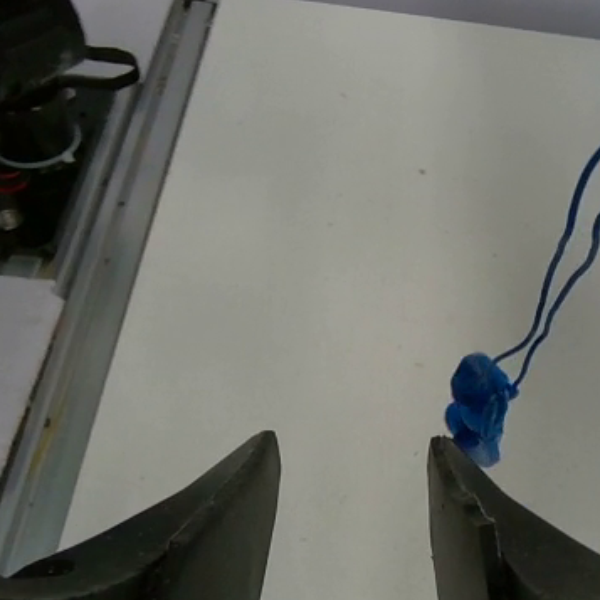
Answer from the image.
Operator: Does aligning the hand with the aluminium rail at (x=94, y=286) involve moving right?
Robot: no
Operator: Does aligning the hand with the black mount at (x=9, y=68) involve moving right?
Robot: no
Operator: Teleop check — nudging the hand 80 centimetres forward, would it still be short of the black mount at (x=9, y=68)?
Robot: no
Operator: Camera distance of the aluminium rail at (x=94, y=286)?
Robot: about 46.4 centimetres
